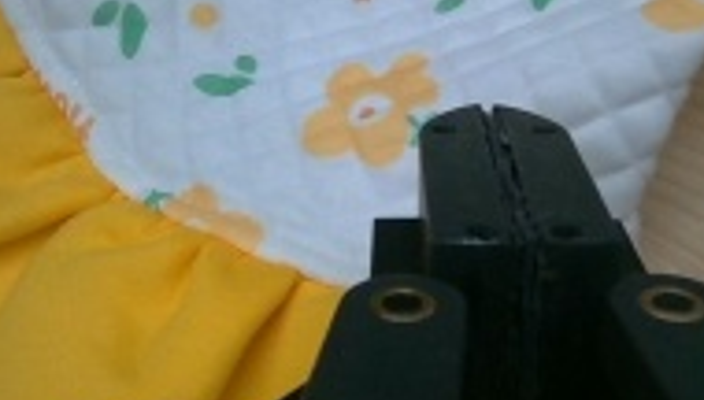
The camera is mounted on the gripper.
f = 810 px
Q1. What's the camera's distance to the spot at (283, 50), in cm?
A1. ~18.7cm

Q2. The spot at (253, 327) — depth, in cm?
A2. ~13.6cm

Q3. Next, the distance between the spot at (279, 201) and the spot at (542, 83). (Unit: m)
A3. ~0.057m

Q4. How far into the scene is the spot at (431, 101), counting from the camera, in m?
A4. ~0.161m

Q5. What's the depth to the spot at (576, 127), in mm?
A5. ~146mm

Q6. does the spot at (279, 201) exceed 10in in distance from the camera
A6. no

